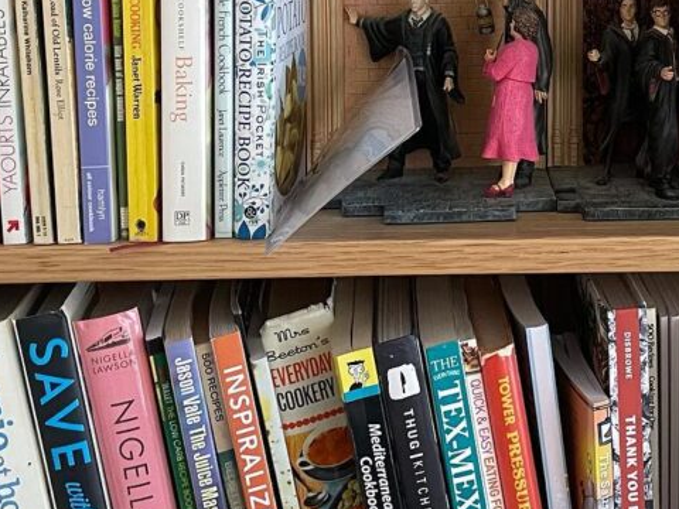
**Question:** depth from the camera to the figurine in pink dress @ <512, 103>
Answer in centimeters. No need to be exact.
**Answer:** Approximately 112 centimeters.

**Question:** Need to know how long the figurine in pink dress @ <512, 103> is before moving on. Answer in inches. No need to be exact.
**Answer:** About 4 inches, I think.

